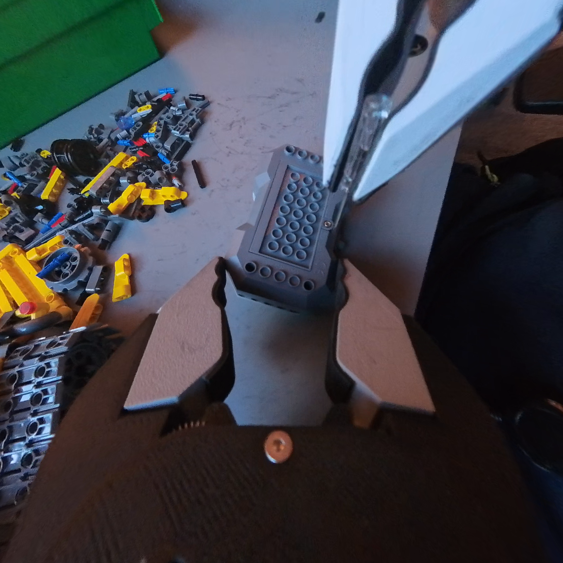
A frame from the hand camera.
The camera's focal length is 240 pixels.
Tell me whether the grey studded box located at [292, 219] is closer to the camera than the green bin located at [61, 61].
yep
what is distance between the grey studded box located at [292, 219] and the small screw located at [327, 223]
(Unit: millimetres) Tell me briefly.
About 20mm apart.
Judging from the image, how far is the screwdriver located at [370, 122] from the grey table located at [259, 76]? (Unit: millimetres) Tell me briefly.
Just about 229mm.
